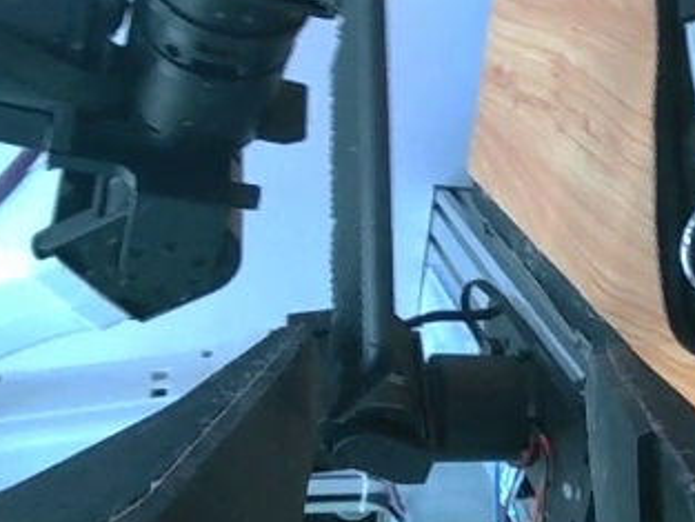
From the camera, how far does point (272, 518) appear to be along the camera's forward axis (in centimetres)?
11.8

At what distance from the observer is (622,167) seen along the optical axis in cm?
46.8

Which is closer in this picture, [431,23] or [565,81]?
[565,81]

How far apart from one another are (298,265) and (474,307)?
0.206 metres

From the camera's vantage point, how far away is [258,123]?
355 mm

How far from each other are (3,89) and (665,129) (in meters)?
0.256

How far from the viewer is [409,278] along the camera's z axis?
0.862 meters

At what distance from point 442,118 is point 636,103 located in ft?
1.180

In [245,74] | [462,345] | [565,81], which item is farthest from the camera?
[462,345]

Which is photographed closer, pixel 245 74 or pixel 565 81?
pixel 245 74

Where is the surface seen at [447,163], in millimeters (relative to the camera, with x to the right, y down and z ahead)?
(89, -85, 824)

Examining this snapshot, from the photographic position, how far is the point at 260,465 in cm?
11.3

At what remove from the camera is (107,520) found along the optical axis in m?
0.079

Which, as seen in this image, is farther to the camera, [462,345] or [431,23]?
[431,23]

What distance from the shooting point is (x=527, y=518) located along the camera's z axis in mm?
562

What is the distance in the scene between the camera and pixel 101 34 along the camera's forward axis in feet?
1.078

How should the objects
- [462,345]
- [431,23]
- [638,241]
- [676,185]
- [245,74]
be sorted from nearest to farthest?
[245,74] → [676,185] → [638,241] → [462,345] → [431,23]

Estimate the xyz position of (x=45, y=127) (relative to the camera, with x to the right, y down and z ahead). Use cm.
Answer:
(-10.4, -4.7, 35.0)

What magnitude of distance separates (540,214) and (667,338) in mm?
180

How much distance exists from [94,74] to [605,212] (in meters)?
0.270

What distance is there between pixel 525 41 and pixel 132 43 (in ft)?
1.174

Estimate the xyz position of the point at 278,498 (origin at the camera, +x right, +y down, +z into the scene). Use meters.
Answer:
(-0.008, 0.029, 0.121)

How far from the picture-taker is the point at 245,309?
84.9 centimetres
